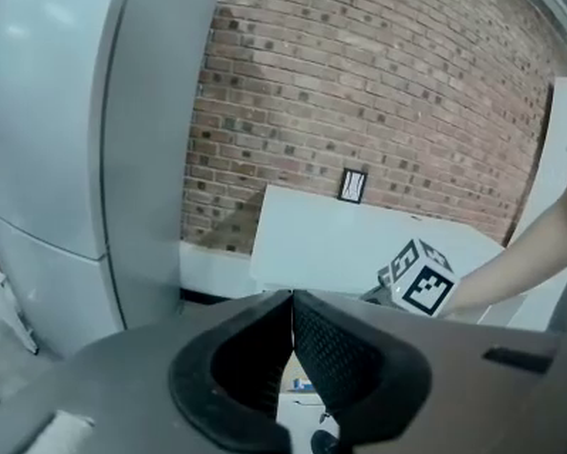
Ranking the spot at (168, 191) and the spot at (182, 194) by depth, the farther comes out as the spot at (182, 194).
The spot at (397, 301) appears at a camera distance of 243 millimetres.
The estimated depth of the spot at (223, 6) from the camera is 579 millimetres.
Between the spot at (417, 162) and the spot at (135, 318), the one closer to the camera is the spot at (135, 318).
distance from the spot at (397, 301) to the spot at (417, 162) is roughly 947 millimetres
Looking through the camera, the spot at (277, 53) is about 689 millimetres away.
